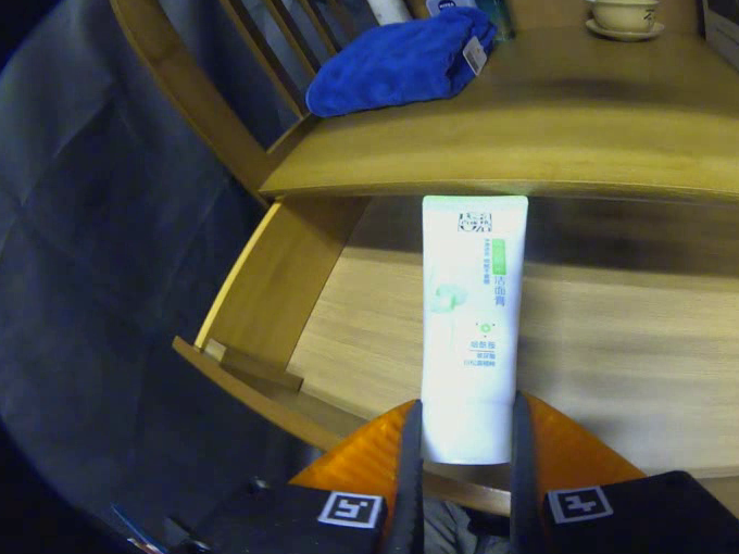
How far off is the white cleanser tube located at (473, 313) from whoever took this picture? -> About 12.6 cm.
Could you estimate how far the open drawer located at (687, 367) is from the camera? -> Roughly 17.6 cm.
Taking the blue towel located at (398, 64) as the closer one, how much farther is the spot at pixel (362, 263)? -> The spot at pixel (362, 263) is farther by 12.2 cm.
